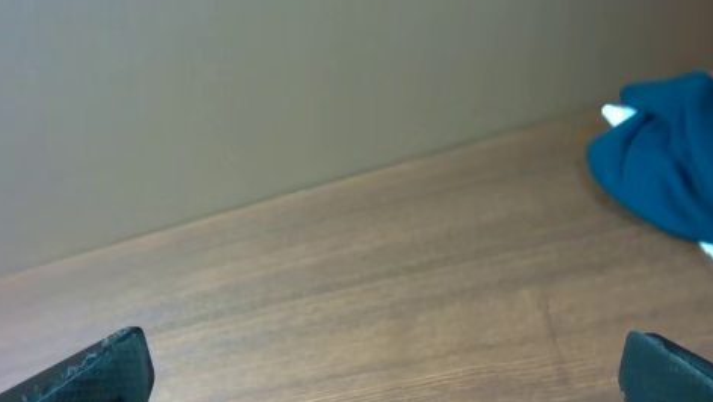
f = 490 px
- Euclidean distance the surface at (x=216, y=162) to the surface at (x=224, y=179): 25 millimetres
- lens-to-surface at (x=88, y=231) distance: 707 millimetres
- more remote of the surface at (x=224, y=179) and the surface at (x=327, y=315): the surface at (x=224, y=179)
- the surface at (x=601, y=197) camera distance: 420 millimetres
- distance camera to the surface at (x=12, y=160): 654 millimetres
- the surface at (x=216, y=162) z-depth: 642 millimetres
